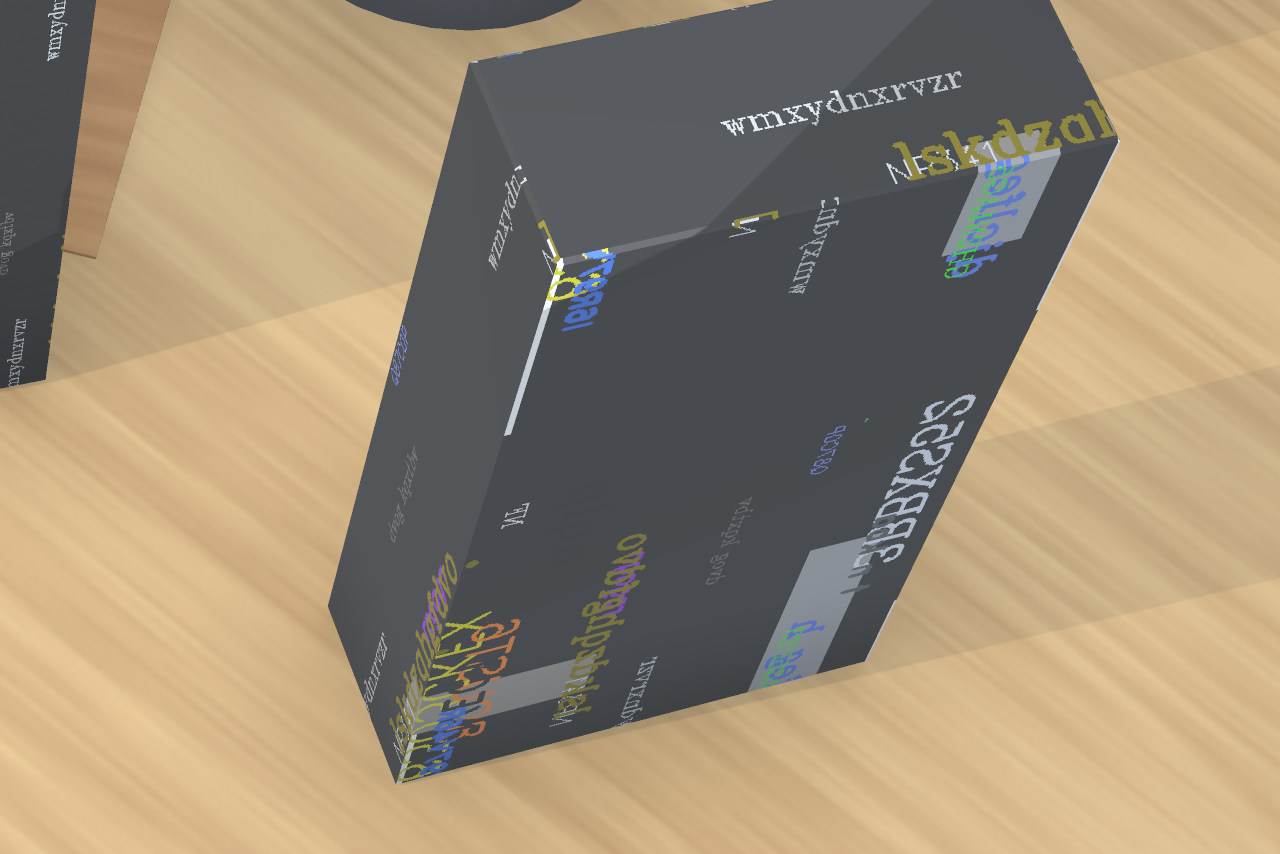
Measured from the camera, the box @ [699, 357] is 68.2 cm away.
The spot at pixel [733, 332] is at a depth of 67.8 cm.
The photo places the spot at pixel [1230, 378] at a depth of 86.5 cm.
